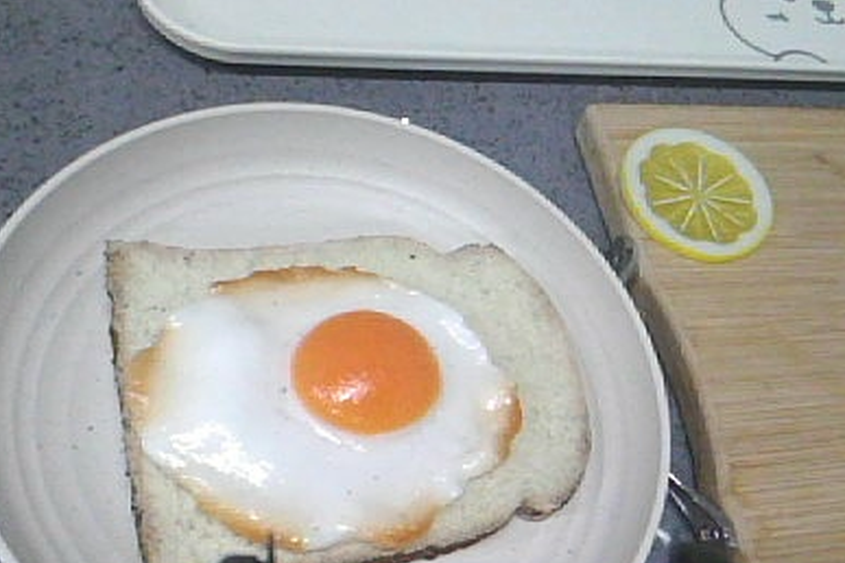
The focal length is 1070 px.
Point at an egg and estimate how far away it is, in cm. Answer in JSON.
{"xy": [324, 404], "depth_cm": 29.3}
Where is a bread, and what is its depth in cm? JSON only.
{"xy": [153, 280], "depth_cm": 30.4}
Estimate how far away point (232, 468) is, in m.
0.278
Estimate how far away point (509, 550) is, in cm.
31.2
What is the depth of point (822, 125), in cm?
42.7
